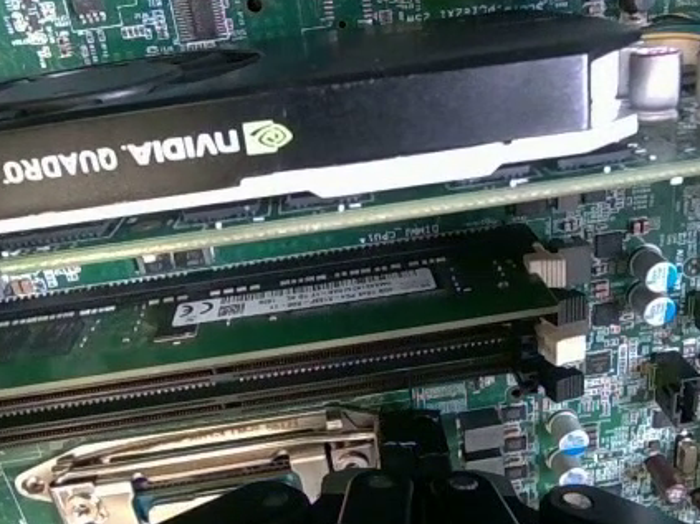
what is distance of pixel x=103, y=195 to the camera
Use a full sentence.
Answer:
From the lens, pixel x=103, y=195 is about 66 mm away.
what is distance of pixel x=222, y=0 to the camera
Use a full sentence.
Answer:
From the lens, pixel x=222, y=0 is about 123 mm away.
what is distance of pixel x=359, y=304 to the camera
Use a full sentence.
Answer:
From the lens, pixel x=359, y=304 is about 128 mm away.
